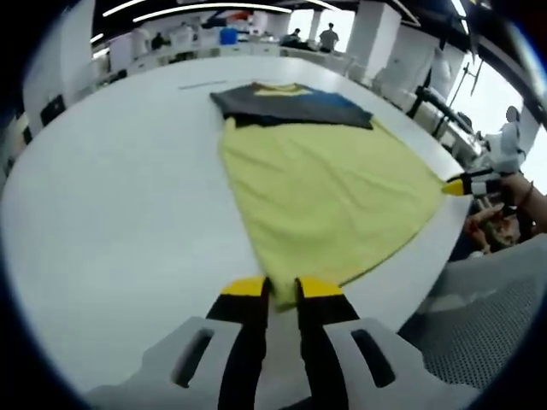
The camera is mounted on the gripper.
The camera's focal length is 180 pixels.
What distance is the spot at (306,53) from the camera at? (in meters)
About 2.190 meters.
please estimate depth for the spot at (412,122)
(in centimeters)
About 47.8 centimeters.
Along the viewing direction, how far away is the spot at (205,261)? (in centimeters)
About 12.1 centimeters.
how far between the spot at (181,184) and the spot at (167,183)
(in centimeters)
About 1.7 centimeters.
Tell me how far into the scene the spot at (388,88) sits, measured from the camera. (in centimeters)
About 347.6 centimeters.
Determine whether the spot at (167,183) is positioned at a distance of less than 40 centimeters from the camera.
Yep.
